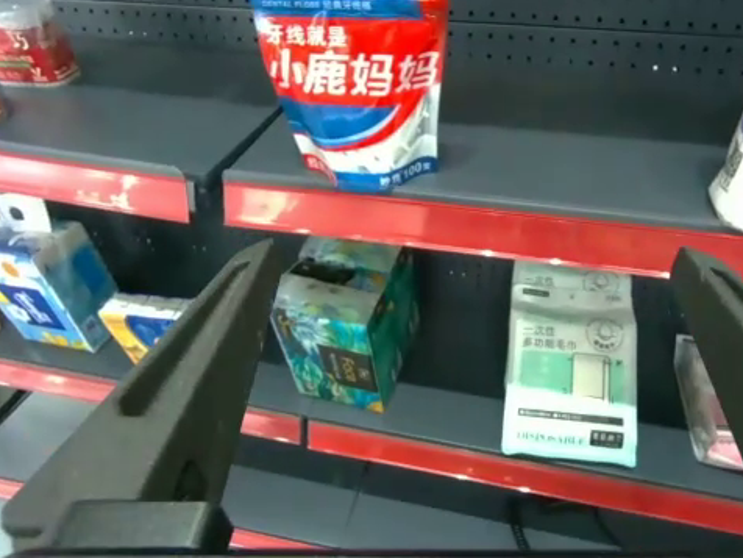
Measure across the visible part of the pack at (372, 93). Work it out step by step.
Real size ≈ 12.3 cm
Edges: (277, 93), (439, 93)
Apparent size = 439 − 277 = 162 px
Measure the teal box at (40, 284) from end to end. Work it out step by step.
Real size ≈ 15.2 cm
Edges: (5, 313), (91, 243)
Apparent size = √((91 − 5)² + (313 − 243)²) = 111 px
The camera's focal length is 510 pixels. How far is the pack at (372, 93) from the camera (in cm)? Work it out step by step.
Distance from the camera = focal length × real size / apparent size = 510 × 12.3 / 162 = 38.7 cm
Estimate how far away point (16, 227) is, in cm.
66.3
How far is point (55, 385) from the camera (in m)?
0.699
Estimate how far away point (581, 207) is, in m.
0.397
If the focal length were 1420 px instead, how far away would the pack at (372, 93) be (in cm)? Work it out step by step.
Distance from the camera = focal length × real size / apparent size = 1420 × 12.3 / 162 = 107.8 cm
